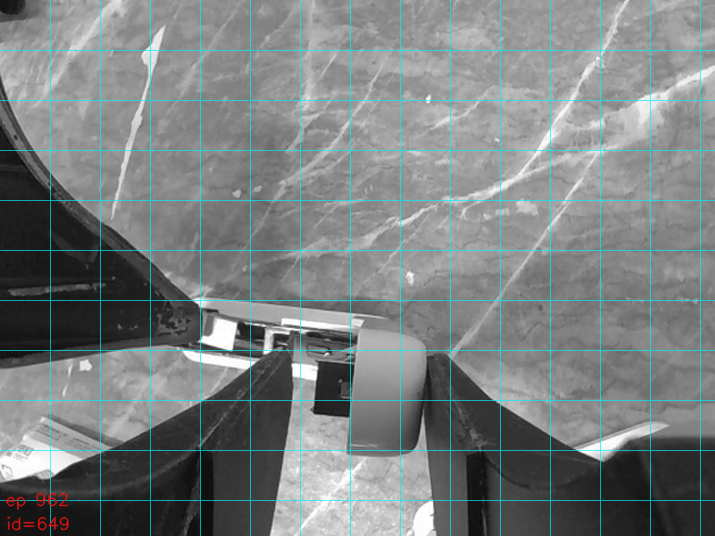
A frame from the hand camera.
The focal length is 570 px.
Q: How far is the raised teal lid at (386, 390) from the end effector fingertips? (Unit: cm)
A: 2.0 centimeters
